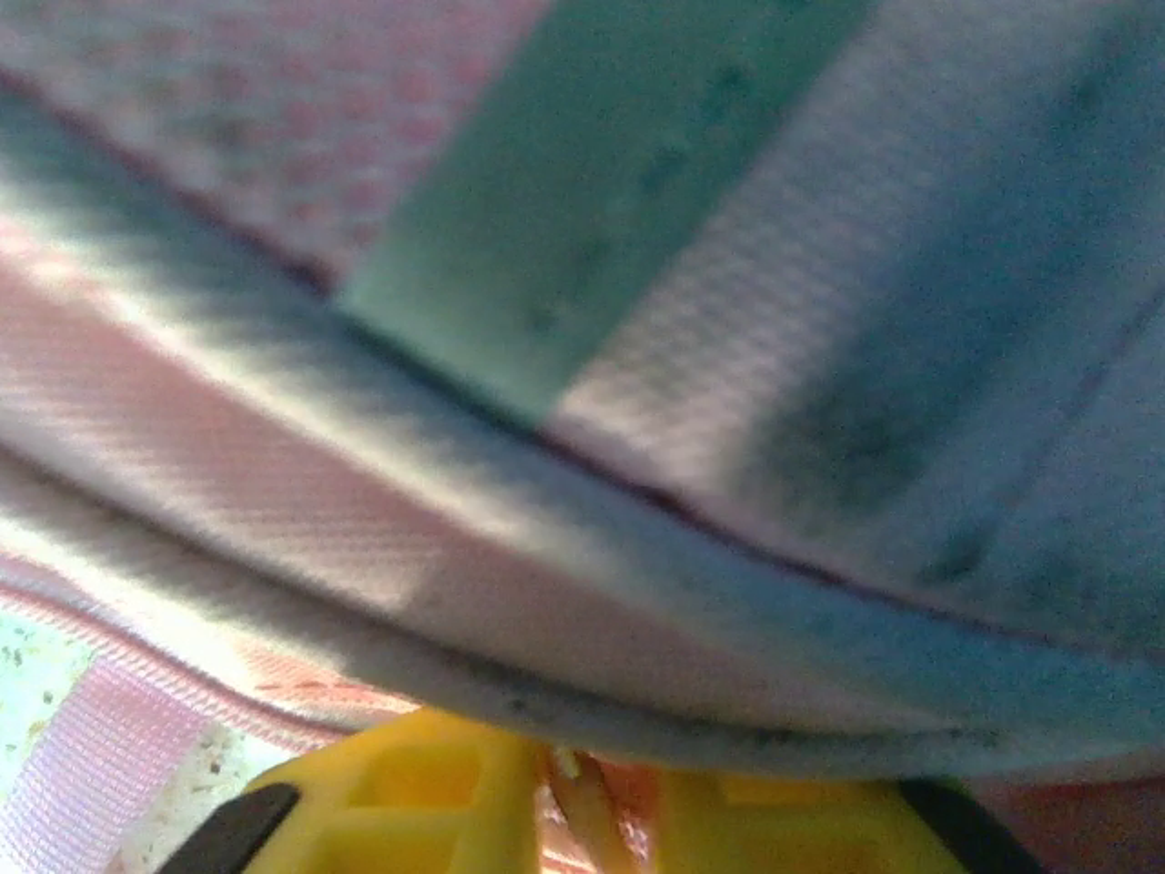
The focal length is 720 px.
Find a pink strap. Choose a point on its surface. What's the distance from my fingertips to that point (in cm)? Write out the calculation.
Where the fingertips would meet: pixel (595, 709), depth ≈ 9.3 cm
Pink strap: pixel (119, 736), depth ≈ 13.0 cm
Ahead = object depth - fingertip depth = 13.0 - 9.3 = 3.7 cm
Right of the fingertips ≈ -8.7 cm
Down from the fingertips ≈ 1.9 cm
Total distance = √(ahead² + right² + down²) = √(3.7² + (-8.7)² + 1.9²) = 9.6 cm
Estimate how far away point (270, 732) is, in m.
0.093
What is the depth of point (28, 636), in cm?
13.2
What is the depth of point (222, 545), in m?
0.055
